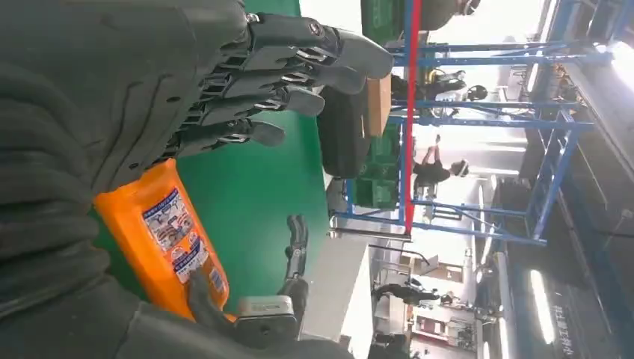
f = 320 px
The actual distance between the spot at pixel (x=277, y=259) and the spot at pixel (x=390, y=42) is close to 2.1 m.
The spot at pixel (x=277, y=259) sits 0.7 m from the camera.
The spot at pixel (x=390, y=42) lies at roughly 2.3 m from the camera.
